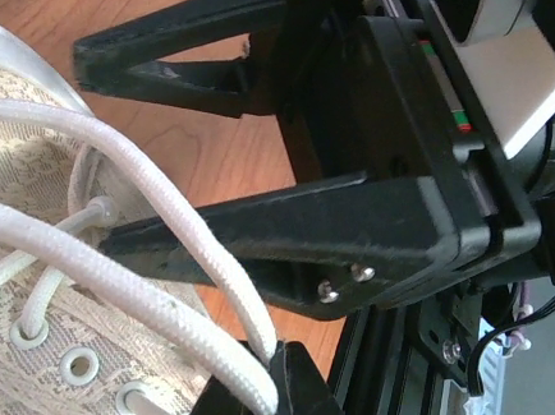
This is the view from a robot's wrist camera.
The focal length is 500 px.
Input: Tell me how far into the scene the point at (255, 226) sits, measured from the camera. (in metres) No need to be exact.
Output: About 0.11 m from the camera.
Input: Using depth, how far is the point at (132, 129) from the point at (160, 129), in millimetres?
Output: Close to 15 mm.
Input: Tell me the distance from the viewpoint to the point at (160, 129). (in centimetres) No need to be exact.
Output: Somewhere near 24 cm.
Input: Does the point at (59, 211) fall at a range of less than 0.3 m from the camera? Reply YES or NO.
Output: YES
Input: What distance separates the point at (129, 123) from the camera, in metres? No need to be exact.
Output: I'd estimate 0.23 m.
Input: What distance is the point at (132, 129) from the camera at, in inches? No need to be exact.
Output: 9 in, roughly.
